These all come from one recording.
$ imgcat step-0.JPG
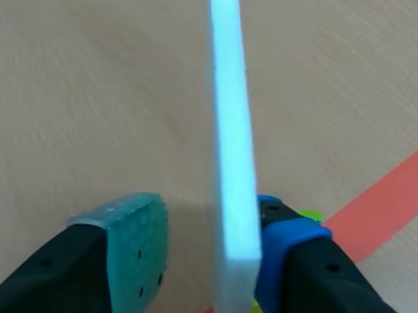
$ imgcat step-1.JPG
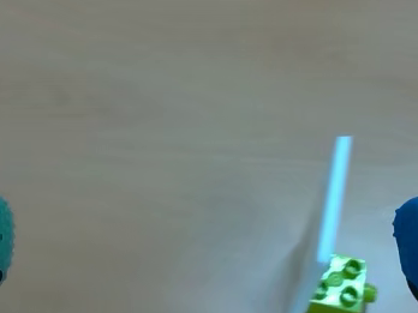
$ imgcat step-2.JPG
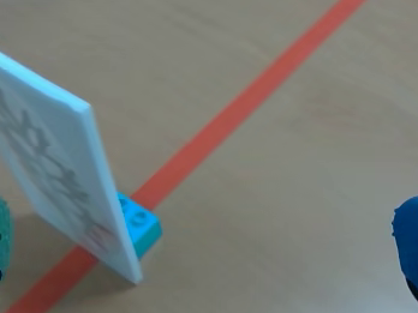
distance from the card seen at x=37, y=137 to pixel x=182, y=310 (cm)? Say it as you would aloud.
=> Thirteen centimetres.
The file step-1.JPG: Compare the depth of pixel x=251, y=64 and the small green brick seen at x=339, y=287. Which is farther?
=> Pixel x=251, y=64.
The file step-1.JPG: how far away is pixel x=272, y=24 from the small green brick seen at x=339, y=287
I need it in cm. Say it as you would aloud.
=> Twenty-five centimetres.
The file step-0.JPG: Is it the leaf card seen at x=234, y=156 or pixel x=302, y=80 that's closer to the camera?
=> The leaf card seen at x=234, y=156.
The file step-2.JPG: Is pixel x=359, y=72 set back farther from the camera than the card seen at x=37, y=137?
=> Yep.
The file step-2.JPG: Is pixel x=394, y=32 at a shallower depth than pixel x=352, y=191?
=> Nope.
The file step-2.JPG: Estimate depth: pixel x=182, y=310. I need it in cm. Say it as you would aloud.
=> Twenty-eight centimetres.
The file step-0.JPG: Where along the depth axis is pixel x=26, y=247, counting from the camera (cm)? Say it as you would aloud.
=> Eighteen centimetres.
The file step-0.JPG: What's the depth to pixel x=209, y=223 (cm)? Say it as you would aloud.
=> Eighteen centimetres.
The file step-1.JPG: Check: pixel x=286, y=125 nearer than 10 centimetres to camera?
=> Nope.
